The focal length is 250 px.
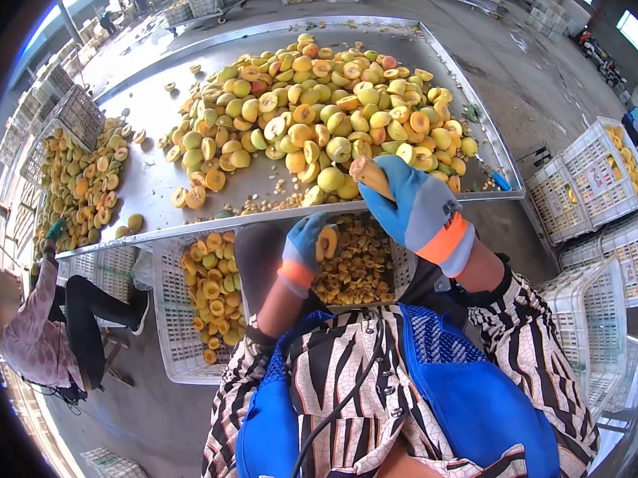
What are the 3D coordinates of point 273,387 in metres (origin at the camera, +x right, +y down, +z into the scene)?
(-0.057, 0.171, 0.242)

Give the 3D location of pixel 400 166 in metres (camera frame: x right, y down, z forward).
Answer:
(0.078, -0.071, 0.221)

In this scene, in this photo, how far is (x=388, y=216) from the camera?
246 millimetres

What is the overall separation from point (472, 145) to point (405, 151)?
0.293 metres

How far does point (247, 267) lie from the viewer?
518 mm

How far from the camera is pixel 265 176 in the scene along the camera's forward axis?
641mm

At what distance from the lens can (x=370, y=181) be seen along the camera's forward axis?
0.741 feet

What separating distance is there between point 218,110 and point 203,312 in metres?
0.712

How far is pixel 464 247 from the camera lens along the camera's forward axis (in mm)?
224

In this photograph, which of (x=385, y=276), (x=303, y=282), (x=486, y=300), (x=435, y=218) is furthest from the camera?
(x=385, y=276)

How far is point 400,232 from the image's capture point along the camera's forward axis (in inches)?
9.56

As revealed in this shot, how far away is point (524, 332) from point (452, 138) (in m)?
0.553

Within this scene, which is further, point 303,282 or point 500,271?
point 303,282

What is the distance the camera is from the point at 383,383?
9.06 inches

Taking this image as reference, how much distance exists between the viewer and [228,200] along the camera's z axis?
631 mm

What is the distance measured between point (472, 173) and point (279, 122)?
0.569 metres

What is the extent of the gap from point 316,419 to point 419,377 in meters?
0.118

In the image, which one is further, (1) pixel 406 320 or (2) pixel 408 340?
(1) pixel 406 320

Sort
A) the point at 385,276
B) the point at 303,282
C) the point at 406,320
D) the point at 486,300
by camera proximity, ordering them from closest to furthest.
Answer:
the point at 486,300
the point at 406,320
the point at 303,282
the point at 385,276

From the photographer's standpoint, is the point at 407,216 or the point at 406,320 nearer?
the point at 407,216

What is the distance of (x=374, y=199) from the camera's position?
0.254 meters

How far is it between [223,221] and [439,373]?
0.528 meters

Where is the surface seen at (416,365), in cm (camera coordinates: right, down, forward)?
(10.9, 14.7, 23.7)
